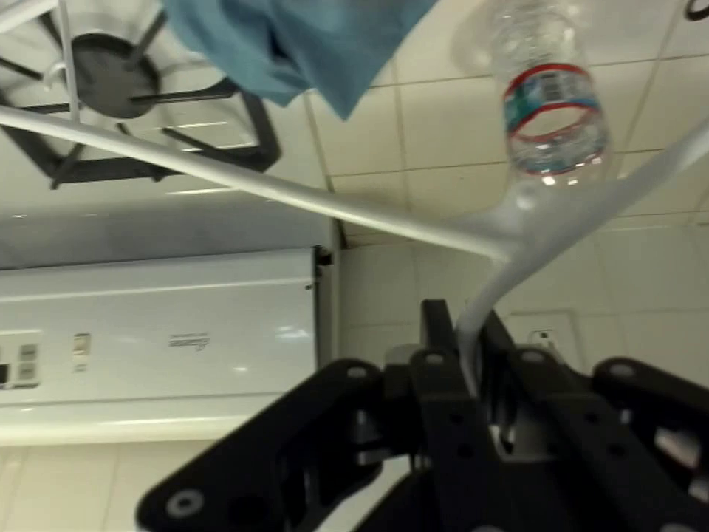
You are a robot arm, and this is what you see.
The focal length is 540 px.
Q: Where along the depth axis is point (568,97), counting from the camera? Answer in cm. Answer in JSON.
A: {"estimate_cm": 34.1}
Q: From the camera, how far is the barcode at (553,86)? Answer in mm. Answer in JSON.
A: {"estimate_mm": 345}
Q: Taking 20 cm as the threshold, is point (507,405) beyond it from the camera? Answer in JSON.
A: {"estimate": false}
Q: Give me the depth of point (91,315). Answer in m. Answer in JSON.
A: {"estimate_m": 0.545}
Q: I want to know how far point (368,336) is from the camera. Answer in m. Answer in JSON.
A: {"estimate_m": 0.647}
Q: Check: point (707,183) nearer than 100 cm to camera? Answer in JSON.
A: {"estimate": true}
